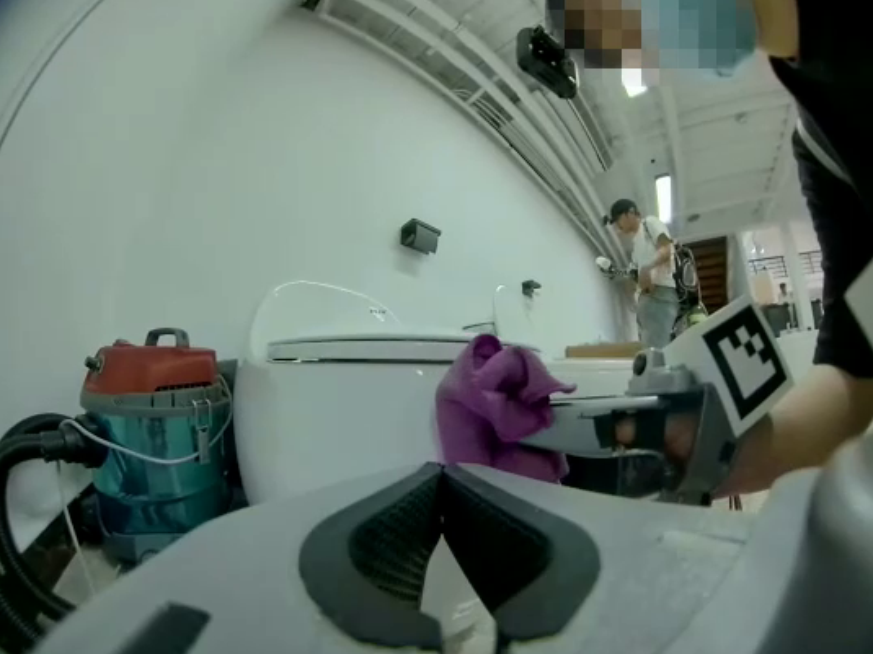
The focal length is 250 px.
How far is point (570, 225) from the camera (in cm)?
309.5
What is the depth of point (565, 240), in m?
2.838
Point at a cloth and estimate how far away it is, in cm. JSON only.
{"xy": [495, 393], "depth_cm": 15.0}
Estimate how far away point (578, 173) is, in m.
2.220
